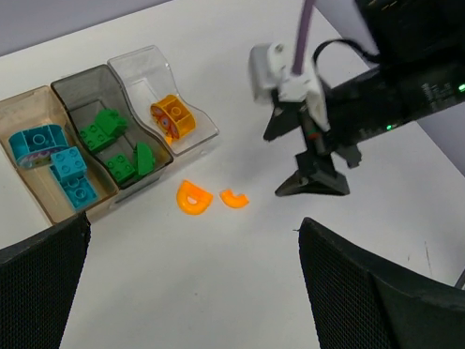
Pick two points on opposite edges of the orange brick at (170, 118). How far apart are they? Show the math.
True size ~ 4.7 cm
Edges: (160, 126), (187, 107)
Size in the image = sqrt((187 - 160)**2 + (126 - 107)**2) = 33 px
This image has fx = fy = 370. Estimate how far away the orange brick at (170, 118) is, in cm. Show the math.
Distance from the camera = focal length * true size / size in the image = 370 * 4.7 / 33 = 52.7 cm
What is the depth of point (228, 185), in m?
0.547
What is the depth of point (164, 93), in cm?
56.8
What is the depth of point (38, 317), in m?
0.107
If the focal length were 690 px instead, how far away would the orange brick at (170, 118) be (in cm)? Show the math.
Distance from the camera = focal length * true size / size in the image = 690 * 4.7 / 33 = 98.3 cm
